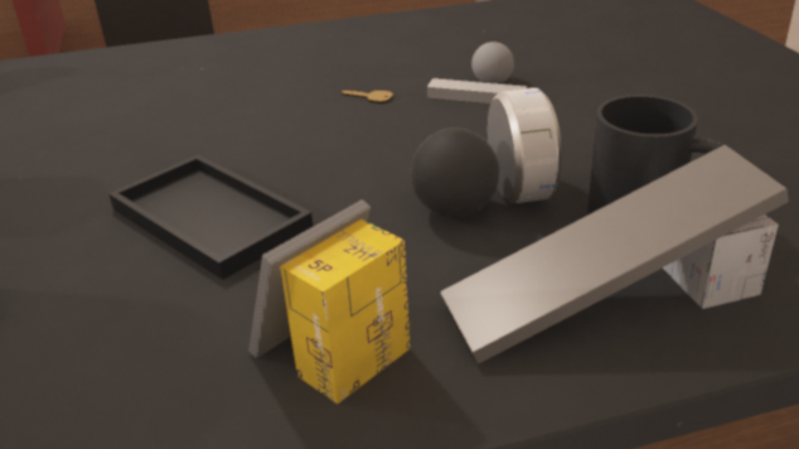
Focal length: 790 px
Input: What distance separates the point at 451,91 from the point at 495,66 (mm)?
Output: Roughly 51 mm.
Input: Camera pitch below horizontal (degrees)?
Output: Roughly 33 deg.
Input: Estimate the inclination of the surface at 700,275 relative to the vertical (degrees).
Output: Roughly 0 deg.
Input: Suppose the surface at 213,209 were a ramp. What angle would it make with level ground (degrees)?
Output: Roughly 0 deg.
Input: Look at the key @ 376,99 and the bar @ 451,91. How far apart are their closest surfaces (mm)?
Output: Roughly 35 mm.
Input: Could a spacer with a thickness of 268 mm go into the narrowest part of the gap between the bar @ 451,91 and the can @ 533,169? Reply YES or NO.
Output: NO.
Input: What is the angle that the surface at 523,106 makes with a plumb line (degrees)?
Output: Roughly 71 deg.
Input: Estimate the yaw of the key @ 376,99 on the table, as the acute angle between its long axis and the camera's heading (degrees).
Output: Roughly 66 deg.
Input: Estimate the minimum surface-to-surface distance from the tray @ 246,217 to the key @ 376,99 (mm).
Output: Roughly 185 mm.
